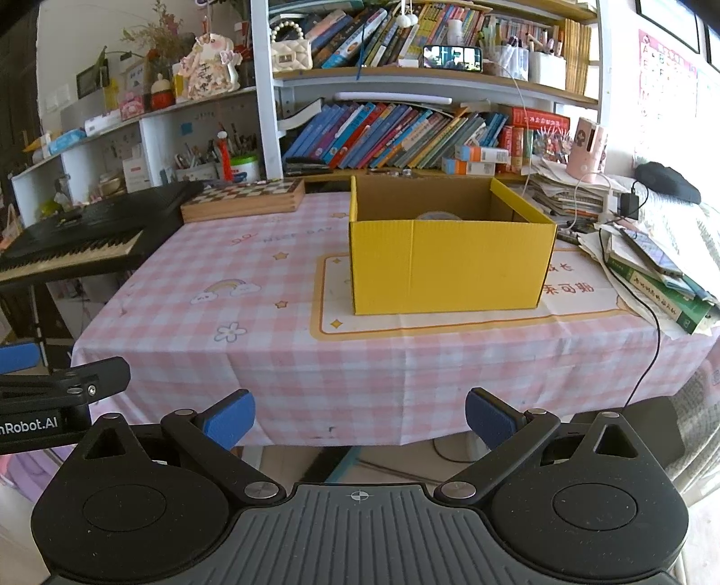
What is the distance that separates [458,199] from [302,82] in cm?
54.3

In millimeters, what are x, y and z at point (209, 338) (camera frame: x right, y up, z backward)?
(-179, -32, -364)

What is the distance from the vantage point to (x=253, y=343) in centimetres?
35.6

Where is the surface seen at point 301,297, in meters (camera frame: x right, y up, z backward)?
(-0.078, 0.017, -0.426)

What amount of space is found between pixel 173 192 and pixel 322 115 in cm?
44.5

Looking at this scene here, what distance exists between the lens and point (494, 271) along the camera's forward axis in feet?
1.16

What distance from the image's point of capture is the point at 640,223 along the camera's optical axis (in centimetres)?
57.5

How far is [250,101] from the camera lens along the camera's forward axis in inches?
35.22

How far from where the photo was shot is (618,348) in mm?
356

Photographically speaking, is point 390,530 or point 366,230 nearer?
point 390,530

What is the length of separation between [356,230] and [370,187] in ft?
0.68

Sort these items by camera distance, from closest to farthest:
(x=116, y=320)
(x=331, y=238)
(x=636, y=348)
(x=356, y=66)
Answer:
1. (x=636, y=348)
2. (x=116, y=320)
3. (x=331, y=238)
4. (x=356, y=66)

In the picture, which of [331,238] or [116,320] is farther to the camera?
[331,238]

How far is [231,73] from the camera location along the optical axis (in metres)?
0.62

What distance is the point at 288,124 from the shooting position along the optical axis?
2.449ft

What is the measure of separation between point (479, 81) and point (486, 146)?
0.20 meters

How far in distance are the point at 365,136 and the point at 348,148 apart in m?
0.06

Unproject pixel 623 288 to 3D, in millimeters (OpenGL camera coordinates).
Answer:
(420, 36, -418)

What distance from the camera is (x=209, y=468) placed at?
61mm

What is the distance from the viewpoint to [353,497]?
0.180 ft

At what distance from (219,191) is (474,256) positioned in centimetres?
67.2

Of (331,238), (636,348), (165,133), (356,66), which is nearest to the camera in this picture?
(636,348)

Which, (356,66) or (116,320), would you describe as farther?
(356,66)
